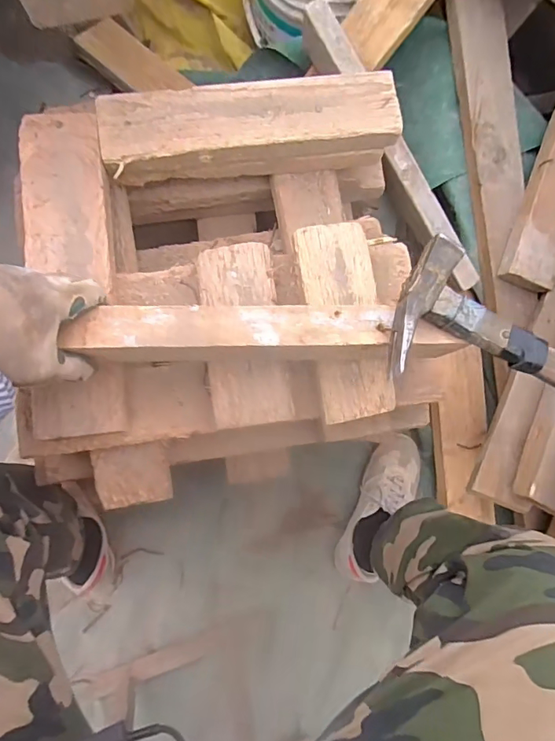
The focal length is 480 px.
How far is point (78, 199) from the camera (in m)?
0.526
